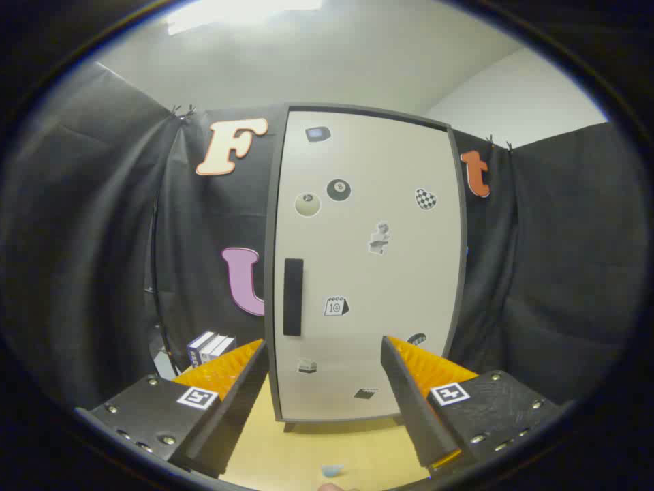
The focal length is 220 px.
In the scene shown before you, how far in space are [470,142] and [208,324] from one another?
5.366 ft

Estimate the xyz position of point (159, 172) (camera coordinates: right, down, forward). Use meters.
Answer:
(-0.731, -0.379, 0.724)

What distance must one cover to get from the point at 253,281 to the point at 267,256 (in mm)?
505

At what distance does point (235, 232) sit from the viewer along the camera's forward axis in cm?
80.5

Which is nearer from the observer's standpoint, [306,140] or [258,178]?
[306,140]

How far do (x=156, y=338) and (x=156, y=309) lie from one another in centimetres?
17.0

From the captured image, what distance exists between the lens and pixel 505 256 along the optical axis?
90.9cm

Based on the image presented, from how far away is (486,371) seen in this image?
875mm

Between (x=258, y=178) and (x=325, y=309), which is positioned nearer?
(x=325, y=309)

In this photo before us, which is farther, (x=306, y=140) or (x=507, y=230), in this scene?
(x=507, y=230)

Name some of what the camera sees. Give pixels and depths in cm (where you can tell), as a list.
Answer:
- small box [210, 347]: 55.7 cm
- small pale scrap [332, 470]
- dark vertical handle [293, 296]: 35.6 cm

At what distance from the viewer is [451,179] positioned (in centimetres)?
38.9

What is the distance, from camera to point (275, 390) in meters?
0.356

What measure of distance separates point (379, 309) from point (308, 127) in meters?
0.416

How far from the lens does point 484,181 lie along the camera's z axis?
2.941 ft

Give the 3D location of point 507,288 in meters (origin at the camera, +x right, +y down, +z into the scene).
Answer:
(0.992, 0.254, 0.910)

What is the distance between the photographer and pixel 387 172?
1.247 ft

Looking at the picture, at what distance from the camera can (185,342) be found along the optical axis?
0.768 m
